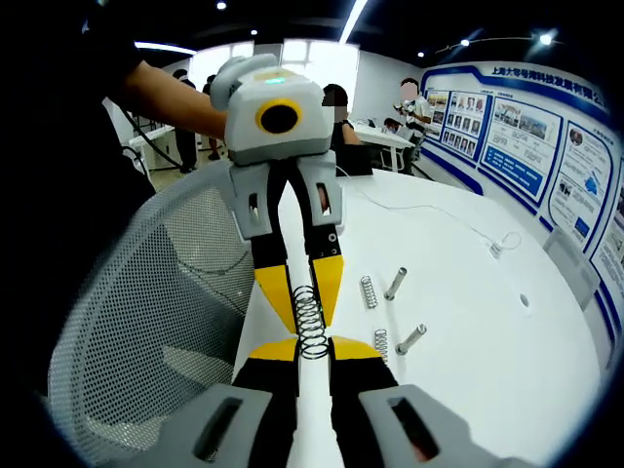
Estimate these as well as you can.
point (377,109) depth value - 367 cm
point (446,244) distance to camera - 42 cm
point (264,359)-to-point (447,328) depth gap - 17 cm
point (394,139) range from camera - 190 cm
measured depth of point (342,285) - 30 cm
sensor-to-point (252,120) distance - 10 cm
